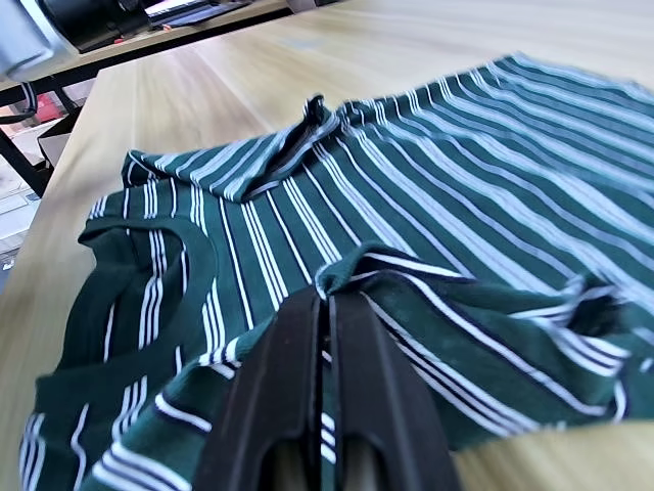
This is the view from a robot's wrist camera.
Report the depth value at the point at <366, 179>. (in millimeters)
220 millimeters
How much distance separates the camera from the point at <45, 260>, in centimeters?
22.9 centimeters
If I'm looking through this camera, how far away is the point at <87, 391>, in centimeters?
12.5 centimeters
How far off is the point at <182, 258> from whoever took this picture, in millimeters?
191 millimeters
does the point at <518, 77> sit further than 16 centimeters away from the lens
yep
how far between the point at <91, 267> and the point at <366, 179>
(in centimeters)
20.1 centimeters
